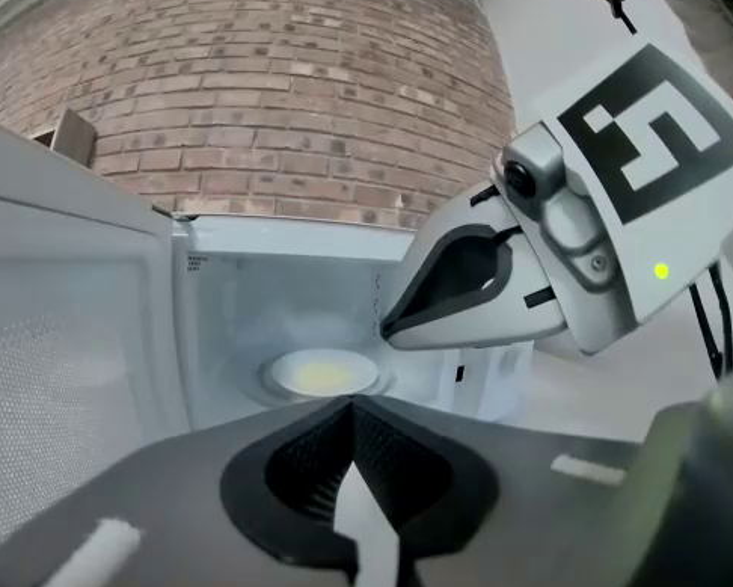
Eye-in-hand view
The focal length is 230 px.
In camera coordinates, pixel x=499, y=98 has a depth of 25 inches.
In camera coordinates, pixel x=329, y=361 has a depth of 13 inches.
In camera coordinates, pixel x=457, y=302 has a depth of 5 inches.
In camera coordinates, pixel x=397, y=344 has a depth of 5 inches.
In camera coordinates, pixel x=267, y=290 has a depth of 17 inches.
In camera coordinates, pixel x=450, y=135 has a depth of 23 inches.
